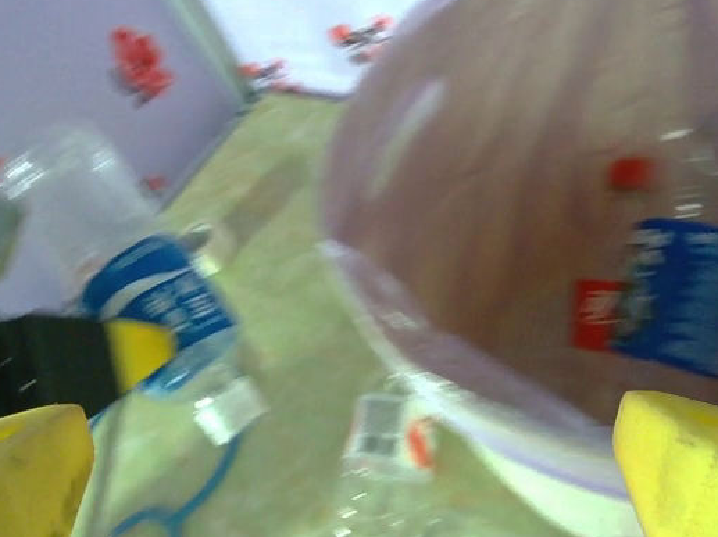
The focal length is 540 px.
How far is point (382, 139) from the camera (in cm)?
28.2
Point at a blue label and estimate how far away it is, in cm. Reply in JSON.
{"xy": [678, 297], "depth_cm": 28.2}
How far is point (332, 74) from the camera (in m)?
0.786
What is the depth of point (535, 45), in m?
0.316
